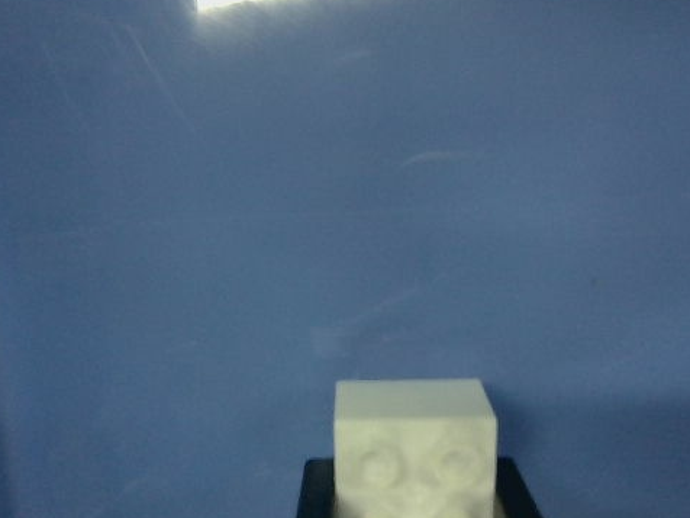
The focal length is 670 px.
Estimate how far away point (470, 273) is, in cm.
15.7
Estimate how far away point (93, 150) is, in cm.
16.7
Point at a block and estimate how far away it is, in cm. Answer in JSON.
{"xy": [416, 441], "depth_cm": 13.0}
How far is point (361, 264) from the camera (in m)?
0.160
